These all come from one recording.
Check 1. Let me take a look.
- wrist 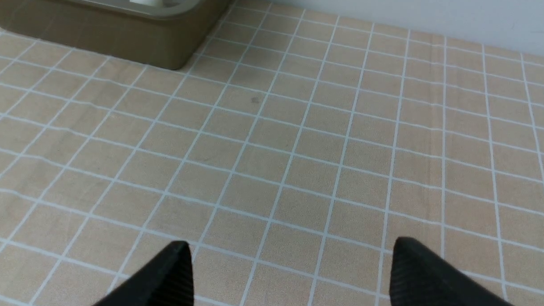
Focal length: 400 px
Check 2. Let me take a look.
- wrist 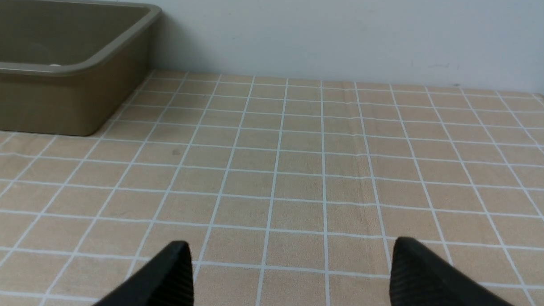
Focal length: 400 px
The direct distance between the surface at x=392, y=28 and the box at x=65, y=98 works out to 40 cm.
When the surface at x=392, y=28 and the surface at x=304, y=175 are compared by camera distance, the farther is the surface at x=392, y=28.
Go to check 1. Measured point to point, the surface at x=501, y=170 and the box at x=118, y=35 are 42 cm apart.
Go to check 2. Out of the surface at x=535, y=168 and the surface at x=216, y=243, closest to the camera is the surface at x=216, y=243.
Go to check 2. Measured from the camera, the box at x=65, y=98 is 41 cm away.
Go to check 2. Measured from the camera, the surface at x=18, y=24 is 57 cm away.
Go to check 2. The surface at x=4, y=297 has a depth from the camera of 28 cm.
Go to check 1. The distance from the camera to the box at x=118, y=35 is 44 cm.
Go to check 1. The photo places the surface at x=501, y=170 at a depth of 39 cm.
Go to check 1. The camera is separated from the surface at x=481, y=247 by 34 cm.
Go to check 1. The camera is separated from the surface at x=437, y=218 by 35 cm.
